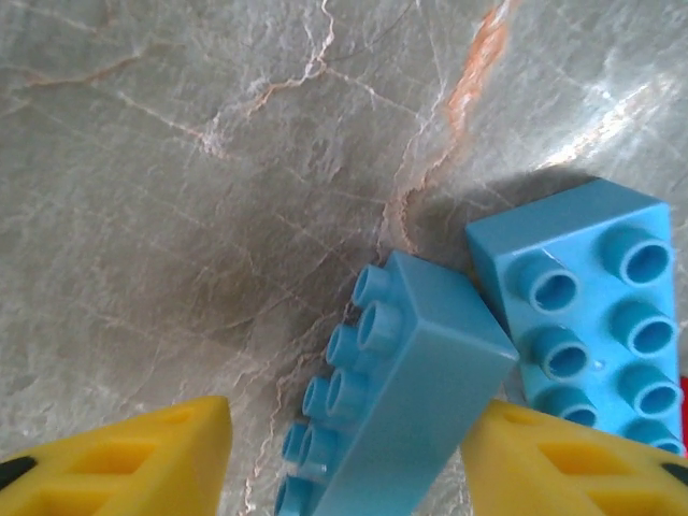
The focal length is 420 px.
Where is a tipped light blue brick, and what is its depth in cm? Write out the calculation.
Location: (419, 388)
Edges: (330, 377), (463, 438)
Apparent span = √((463 − 330)² + (438 − 377)²) = 146 px
Physical span ≈ 2.7 cm
Distance = focal length × physical span ÷ apparent span = 420 × 2.7 ÷ 146 = 7.8 cm
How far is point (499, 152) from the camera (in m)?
0.088
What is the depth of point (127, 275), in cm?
9.8
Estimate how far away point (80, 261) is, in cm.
9.6
